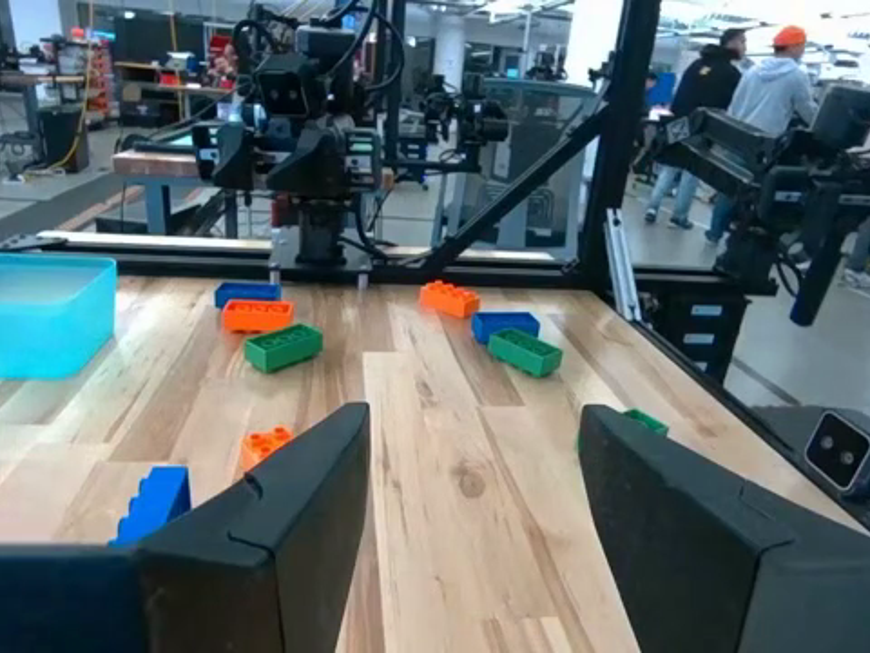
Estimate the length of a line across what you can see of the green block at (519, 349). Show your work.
Real span ≈ 6.8 cm
Edges: (492, 337), (556, 367)
Span in the image = √((556 - 492)² + (367 - 337)²) = 71 px
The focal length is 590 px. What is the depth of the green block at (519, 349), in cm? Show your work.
Depth = focal length × real span / span in the image = 590 × 6.8 / 71 = 56.5 cm
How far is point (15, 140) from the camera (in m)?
3.916
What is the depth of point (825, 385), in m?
2.479
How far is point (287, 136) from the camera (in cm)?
55.6
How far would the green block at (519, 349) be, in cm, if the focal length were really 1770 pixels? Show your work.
Depth = focal length × real span / span in the image = 1770 × 6.8 / 71 = 169.5 cm
